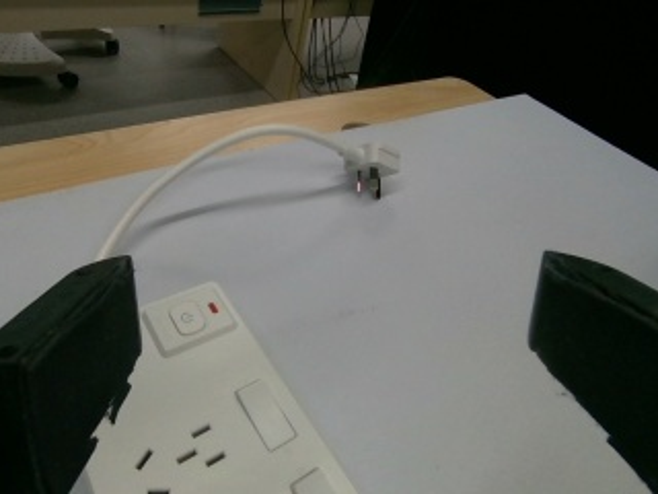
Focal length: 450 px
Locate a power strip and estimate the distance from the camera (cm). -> (223,410), 18 cm
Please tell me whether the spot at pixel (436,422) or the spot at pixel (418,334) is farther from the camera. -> The spot at pixel (418,334).
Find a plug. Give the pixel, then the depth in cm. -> (371,163), 34 cm
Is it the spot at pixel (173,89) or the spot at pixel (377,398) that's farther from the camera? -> The spot at pixel (173,89).
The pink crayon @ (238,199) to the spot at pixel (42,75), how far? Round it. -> Not in frame.
